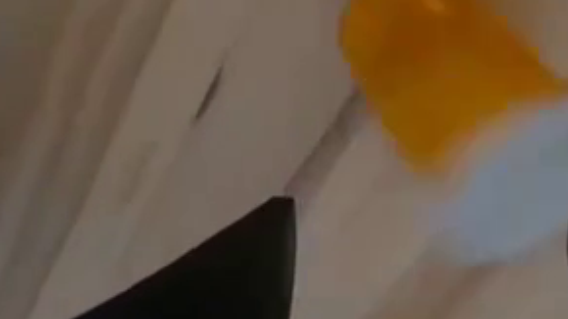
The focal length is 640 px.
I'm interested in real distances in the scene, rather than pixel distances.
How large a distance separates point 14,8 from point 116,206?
77mm

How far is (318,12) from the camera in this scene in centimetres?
18.6

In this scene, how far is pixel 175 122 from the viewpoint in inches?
8.60

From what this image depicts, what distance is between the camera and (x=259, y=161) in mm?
220

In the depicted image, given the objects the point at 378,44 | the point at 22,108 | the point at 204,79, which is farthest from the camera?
the point at 22,108

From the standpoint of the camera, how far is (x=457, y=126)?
0.129m

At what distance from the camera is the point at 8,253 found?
0.886 feet

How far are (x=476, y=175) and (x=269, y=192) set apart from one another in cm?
10.9

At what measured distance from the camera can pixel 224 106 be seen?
0.692 ft

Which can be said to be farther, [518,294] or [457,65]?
[518,294]

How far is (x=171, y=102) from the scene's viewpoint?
21.4 centimetres

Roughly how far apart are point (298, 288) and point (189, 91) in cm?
8.9

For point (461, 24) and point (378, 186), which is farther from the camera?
point (378, 186)

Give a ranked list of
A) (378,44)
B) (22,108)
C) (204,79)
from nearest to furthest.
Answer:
(378,44) < (204,79) < (22,108)

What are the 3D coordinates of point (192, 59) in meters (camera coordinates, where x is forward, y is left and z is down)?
(0.204, 0.028, -0.032)

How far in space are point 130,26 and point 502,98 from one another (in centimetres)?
12.3

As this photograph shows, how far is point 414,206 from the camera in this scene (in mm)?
217

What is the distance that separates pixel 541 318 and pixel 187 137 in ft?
0.482

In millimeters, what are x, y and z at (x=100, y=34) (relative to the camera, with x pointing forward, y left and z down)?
(206, 56, -39)

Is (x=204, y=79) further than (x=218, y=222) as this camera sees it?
No

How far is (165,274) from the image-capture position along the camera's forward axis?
80 millimetres

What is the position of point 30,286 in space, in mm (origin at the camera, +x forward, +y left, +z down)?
(279, 101, 51)

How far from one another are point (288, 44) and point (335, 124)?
31 millimetres
